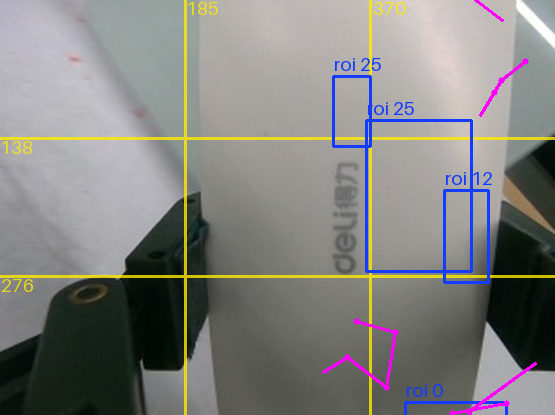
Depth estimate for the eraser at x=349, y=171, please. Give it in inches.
Approximately 3.0in.
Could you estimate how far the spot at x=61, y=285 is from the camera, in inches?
The camera is 5.9in from the spot at x=61, y=285.
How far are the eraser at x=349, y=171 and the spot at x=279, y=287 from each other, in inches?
That's roughly 1.2in.
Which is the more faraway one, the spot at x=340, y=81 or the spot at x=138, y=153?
It's the spot at x=138, y=153.
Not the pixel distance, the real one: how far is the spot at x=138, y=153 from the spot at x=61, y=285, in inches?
That's roughly 2.9in.
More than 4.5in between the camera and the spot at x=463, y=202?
No.
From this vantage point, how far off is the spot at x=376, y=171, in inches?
3.0in, roughly.
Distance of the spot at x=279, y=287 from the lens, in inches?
Somewhere near 3.3in.
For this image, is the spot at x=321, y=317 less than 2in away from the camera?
No.
